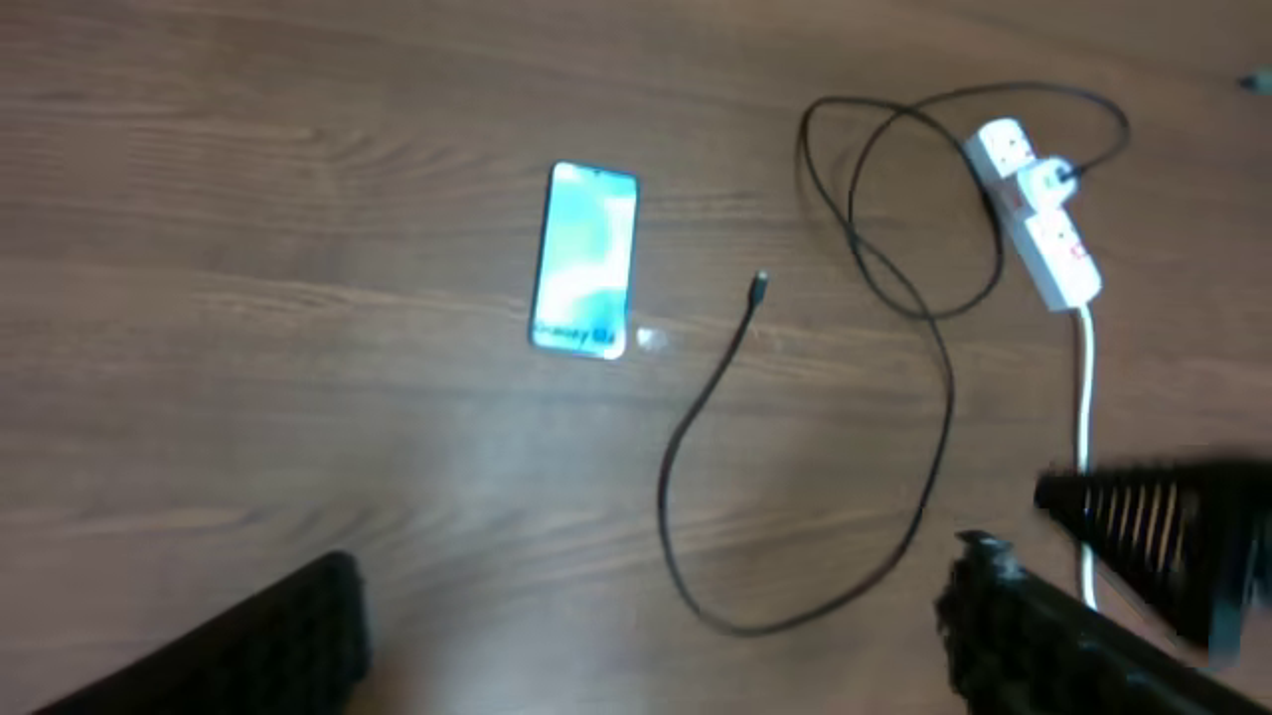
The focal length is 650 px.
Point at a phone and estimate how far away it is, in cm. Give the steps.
Position in the image: (587, 259)
Endpoints: (575, 354), (598, 168)
Size in the image = sqrt((598 - 575)**2 + (354 - 168)**2) = 187 px
Real size ~ 15.9 cm
Depth = focal length * real size / size in the image = 650 * 15.9 / 187 = 55.3 cm
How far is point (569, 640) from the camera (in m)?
0.477
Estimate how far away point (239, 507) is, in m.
0.431
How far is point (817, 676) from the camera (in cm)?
52.7
